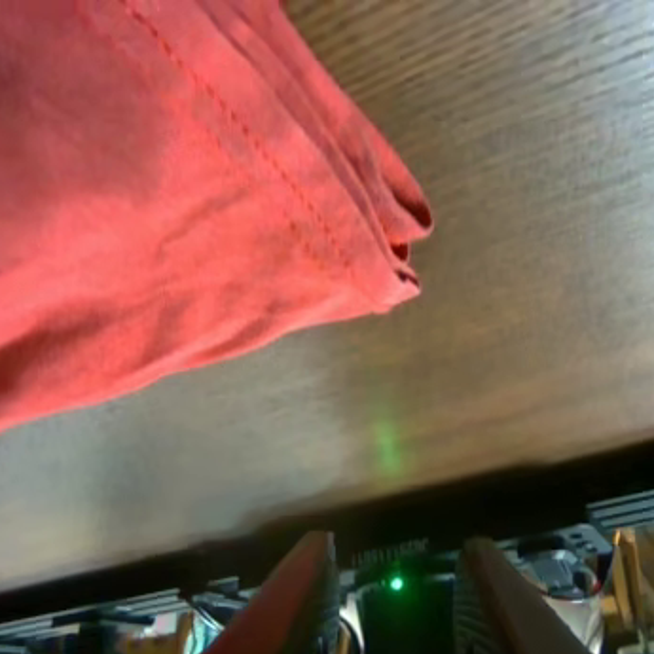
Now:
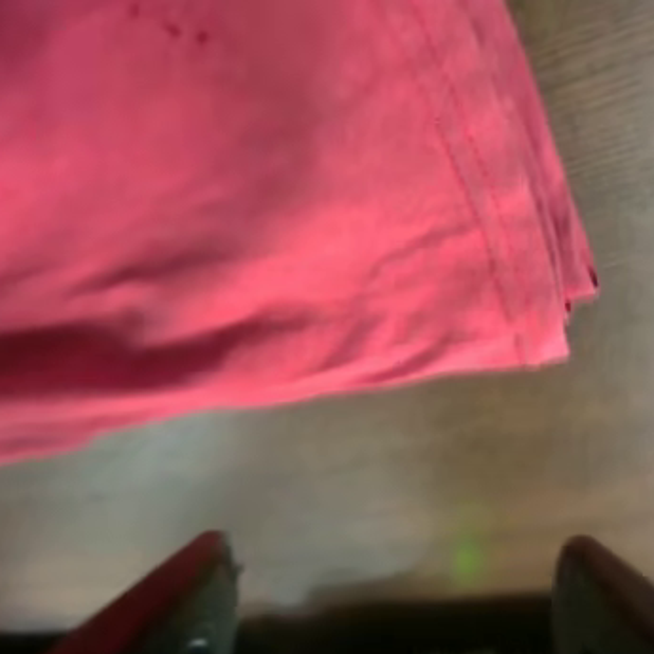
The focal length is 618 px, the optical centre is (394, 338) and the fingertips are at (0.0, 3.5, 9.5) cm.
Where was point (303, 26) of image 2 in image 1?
out of view
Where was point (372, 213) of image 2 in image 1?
[122, 197]
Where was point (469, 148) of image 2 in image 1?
[212, 103]
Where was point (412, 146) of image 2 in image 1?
[138, 113]
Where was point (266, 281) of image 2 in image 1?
[28, 291]
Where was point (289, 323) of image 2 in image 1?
[81, 326]
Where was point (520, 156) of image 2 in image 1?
[279, 98]
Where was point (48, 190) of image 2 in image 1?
out of view
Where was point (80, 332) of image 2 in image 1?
out of view
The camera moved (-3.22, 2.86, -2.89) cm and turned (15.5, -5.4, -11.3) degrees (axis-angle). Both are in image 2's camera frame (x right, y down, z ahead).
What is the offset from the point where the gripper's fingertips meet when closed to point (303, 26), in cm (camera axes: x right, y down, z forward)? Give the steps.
Match in image 1: out of view, so can't triangulate
Depth ≈ 13.6 cm
Right of the camera = (x - centre x) × depth / focal length = (303 - 394) × 13.6 / 618 = -2.0 cm
Down from the camera = (y - centre y) × depth / focal length = (26 - 338) × 13.6 / 618 = -6.9 cm
From the fingertips = (right, down, depth) - fingertips = (-2.0, -6.9, 13.6) - (0.0, 3.5, 9.5) = (-2.0, -10.4, 4.1) cm
Between the fingers? no
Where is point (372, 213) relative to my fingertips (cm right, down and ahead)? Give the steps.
Match in image 1: (122, 197)
Lens distortion: small
With the camera's turn undone = (122, 197) rotated by (-15.5, 5.4, 11.3) degrees = (211, 326)
Shift in x = 211 - 372 = -161 px
Pixels from centre = 211 - 394 = -183 px
Depth = (focal length × move right - pixels from centre × move ahead) / shift = (618 × (-3.22) - (-183) × (-2.89)) / (-161) = (-1989.96 - 528.87) / (-161) = -2518.83 / (-161) = 15.6 cm
Right of the camera = (x - centre x) × depth / focal length = (372 - 394) × 15.6 / 618 = -0.6 cm
Down from the camera = (y - centre y) × depth / focal length = (213 - 338) × 15.6 / 618 = -3.2 cm
From the fingertips = (right, down, depth) - fingertips = (-0.6, -3.2, 15.6) - (0.0, 3.5, 9.5) = (-0.6, -6.7, 6.1) cm
Between the fingers? no
